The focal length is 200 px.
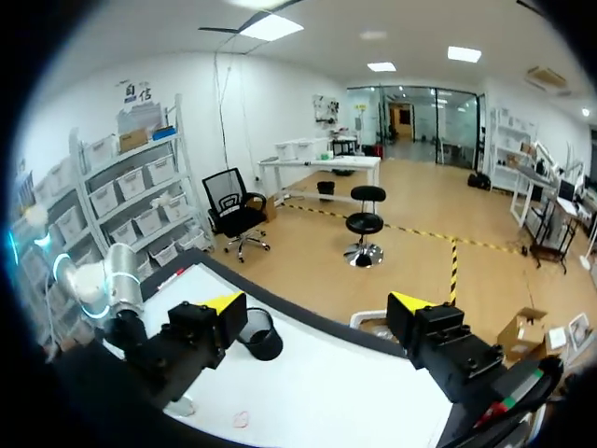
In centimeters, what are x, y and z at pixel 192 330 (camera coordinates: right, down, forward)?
(-4.6, 4.1, 5.8)

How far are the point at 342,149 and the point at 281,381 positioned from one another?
4.194m

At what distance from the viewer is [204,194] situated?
7.767 ft

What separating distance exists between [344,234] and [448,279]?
1215mm

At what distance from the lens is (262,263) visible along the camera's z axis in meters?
1.886

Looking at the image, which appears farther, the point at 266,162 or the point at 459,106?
the point at 459,106

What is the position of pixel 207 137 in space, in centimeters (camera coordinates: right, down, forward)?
(-140.8, -117.7, 220.3)

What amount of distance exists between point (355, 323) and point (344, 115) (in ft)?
19.148

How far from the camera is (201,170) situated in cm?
224.1

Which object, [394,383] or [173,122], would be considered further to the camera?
[173,122]

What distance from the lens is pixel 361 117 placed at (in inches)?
209.51

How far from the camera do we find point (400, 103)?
4.728 metres

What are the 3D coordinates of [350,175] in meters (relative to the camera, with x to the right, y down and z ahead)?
(0.857, -1.102, 4.212)

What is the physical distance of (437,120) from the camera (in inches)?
173.17

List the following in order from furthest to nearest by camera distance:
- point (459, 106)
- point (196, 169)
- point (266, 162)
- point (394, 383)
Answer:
point (459, 106) → point (266, 162) → point (196, 169) → point (394, 383)

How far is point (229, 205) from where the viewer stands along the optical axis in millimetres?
1976

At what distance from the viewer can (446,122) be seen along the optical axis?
4.283 m

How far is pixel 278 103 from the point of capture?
10.251ft

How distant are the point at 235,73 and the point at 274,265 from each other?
2.912 metres

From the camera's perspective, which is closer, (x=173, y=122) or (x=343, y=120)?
(x=173, y=122)

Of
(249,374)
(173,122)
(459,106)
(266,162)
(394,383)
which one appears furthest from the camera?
(459,106)

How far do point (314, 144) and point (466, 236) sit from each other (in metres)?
2.109

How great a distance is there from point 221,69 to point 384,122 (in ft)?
15.806
